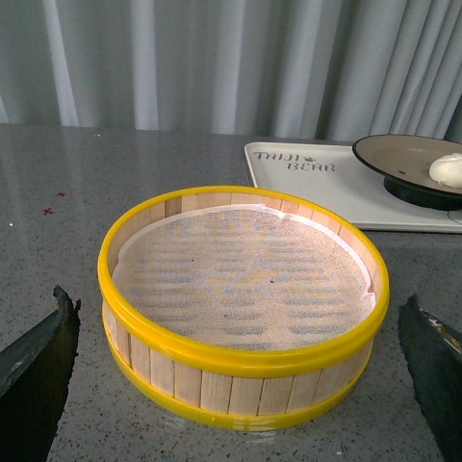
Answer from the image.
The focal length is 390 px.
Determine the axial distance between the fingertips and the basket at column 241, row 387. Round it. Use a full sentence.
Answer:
The gripper's remaining advance to be level with the basket is 7 cm.
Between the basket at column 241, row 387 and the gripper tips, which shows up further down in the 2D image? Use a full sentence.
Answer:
The basket at column 241, row 387 is further down in the 2D image.
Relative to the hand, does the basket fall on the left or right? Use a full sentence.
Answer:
From the hand's current position, the basket is to the right.
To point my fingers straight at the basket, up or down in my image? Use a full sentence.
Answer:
Seen from the hand camera, aiming at the basket calls for a shift down.
